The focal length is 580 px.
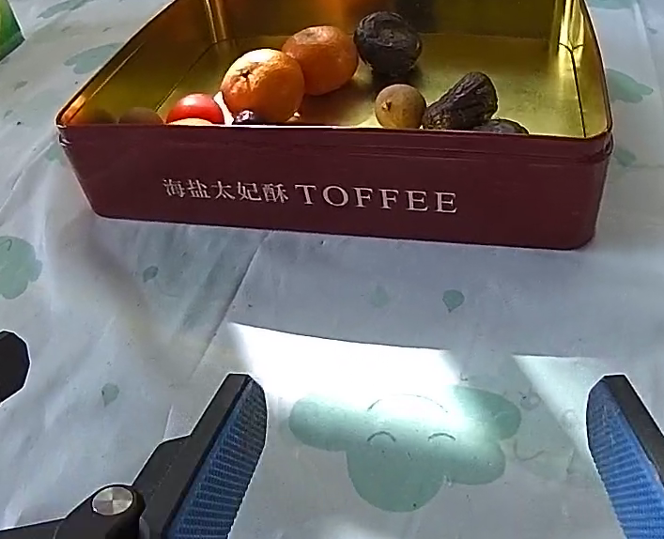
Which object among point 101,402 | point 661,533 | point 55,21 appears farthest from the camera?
point 55,21

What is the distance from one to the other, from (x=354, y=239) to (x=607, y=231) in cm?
10.2

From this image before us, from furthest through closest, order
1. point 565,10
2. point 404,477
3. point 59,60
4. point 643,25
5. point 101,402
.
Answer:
point 59,60 → point 643,25 → point 565,10 → point 101,402 → point 404,477

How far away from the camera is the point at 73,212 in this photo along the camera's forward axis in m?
0.270

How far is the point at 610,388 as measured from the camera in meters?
0.100

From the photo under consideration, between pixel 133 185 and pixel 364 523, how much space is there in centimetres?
16.9

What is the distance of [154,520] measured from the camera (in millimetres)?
75

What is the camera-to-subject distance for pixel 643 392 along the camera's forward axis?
0.164 m

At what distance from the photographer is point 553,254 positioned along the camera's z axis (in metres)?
0.209

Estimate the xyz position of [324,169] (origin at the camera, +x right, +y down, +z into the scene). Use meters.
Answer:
(-0.003, -0.036, 0.210)

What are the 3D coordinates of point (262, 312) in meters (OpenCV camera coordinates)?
(-0.026, 0.016, 0.213)

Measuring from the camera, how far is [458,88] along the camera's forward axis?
238 millimetres

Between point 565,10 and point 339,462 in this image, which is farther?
point 565,10

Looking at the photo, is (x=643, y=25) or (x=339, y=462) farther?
(x=643, y=25)

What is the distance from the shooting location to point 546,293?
0.198 m

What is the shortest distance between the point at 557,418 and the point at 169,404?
0.128 meters

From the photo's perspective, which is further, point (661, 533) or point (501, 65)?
point (501, 65)

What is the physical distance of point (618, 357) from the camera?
0.175 metres

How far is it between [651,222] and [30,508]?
0.857ft

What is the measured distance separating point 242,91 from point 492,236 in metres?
0.139

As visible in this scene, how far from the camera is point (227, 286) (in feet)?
0.732

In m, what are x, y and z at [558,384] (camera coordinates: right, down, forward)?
(0.071, 0.038, 0.173)

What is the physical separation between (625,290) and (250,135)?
0.149 metres
